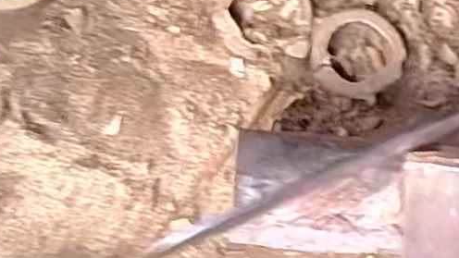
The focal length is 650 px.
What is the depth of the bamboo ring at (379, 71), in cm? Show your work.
Endpoints: (309, 53), (406, 53)
Real span: about 7.2 cm
Span in the image = 406 - 309 = 97 px
Depth = focal length * real span / span in the image = 650 * 7.2 / 97 = 48.2 cm
